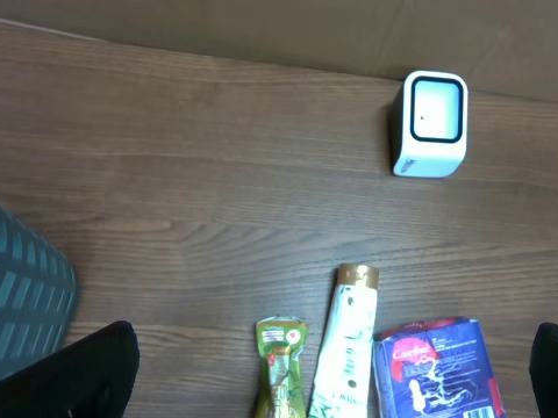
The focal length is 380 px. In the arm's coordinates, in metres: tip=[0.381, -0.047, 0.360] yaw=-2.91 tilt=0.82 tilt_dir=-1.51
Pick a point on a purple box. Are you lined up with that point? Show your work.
Purple box: at (437, 383)
Spot straight below the gripper: (268, 345)
Offset right in the image ≈ 0.179 m
Offset up in the image ≈ -0.036 m
Image right, in the arm's axes = (cos(yaw), sin(yaw)) = (cos(-2.91), sin(-2.91)) = (-0.973, -0.230)
Image up, in the arm's axes = (-sin(yaw), cos(yaw)) = (0.230, -0.973)
Move = offset right × image right + offset up × image up = 0.179 × (-0.973, -0.230) + (-0.036) × (0.230, -0.973) = (-0.182, -0.006) m
Goal = tip + move = (0.381, -0.047) + (-0.182, -0.006) = (0.199, -0.053) m
Length of the move = √((-0.182)² + (-0.006)²) = 0.182 m
Lined up (within 0.02 m)? 0.182 ≥ 0.02, so no
